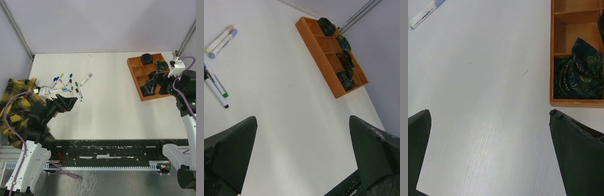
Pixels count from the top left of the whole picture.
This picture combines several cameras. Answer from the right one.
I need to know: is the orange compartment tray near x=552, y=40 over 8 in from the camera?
Yes
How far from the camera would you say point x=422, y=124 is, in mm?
128
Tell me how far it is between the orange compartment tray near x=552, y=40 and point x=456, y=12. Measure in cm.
27.7
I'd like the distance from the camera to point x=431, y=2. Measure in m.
0.544
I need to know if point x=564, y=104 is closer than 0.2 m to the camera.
No
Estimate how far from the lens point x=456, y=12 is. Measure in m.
0.525
